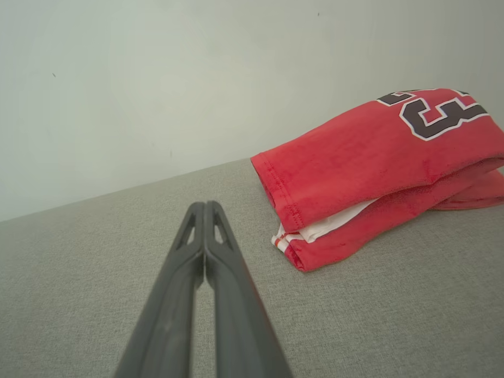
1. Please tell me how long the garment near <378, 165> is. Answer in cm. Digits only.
20.5
